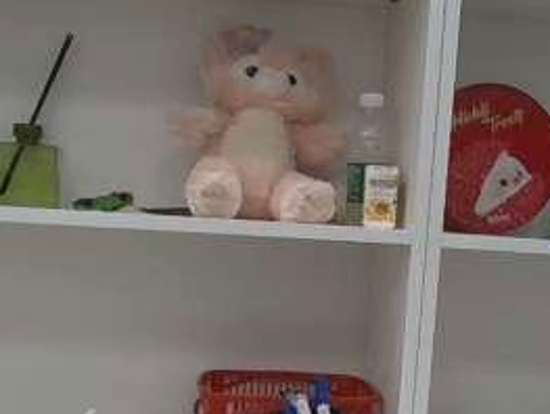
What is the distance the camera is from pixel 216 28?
1235 mm

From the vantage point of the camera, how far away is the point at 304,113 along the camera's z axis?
1.168 m

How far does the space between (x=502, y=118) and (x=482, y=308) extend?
0.295 meters

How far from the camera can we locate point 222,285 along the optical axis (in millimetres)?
1237

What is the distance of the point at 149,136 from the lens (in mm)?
1229

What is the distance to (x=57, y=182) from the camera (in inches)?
46.44

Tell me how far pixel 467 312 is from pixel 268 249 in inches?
12.91

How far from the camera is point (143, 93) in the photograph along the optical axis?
122.8cm

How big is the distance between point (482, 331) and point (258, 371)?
35.9cm

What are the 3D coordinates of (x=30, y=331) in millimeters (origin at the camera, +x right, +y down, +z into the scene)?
(-365, 187, 1213)

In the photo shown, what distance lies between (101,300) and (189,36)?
407mm

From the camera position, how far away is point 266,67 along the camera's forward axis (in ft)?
3.767

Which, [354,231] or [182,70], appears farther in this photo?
[182,70]

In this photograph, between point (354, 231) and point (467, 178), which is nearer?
point (354, 231)

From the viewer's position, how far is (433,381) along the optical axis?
126.4 centimetres

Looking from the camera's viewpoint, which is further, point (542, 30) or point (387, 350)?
point (542, 30)

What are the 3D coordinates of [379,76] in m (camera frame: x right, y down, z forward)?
(0.156, -0.190, 1.252)

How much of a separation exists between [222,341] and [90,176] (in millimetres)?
313

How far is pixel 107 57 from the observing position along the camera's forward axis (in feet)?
4.016

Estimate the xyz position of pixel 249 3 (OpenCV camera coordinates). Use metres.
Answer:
(-0.036, -0.290, 1.236)

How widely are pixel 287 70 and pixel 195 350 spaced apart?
43.2cm
